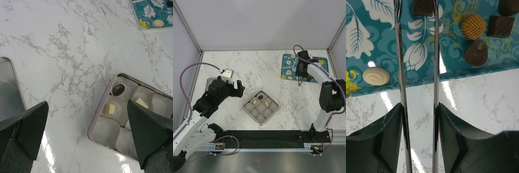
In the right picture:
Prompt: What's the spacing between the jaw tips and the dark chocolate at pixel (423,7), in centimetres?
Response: Something like 12.1 cm.

